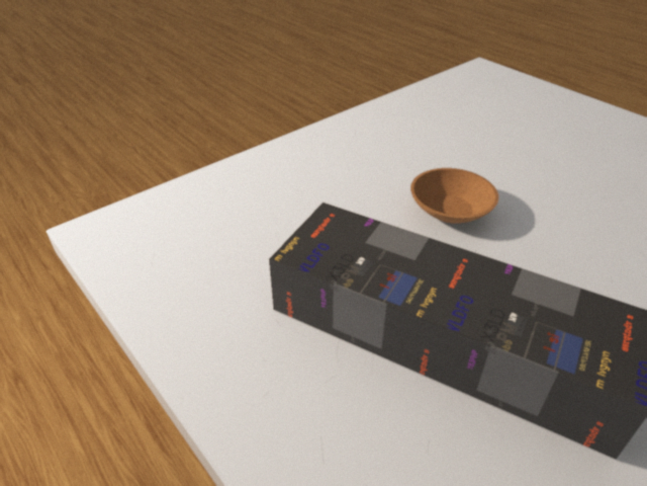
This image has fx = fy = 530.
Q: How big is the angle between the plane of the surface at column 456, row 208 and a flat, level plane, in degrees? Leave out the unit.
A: 0
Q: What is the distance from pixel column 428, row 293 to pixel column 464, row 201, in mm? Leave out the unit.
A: 195
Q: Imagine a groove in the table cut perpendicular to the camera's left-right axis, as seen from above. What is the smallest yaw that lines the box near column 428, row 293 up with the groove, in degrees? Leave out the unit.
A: 61
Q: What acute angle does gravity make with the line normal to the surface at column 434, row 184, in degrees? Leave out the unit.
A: 46
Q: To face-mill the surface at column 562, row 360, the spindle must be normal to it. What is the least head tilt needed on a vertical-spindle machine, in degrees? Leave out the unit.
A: 0
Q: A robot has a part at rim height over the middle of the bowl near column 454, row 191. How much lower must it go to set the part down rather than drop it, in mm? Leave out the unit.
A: 20
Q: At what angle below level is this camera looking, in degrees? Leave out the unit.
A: 41
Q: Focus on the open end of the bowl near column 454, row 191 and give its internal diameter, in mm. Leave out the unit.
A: 76
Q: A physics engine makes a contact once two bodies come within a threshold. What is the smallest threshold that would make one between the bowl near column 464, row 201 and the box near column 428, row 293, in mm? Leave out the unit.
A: 73
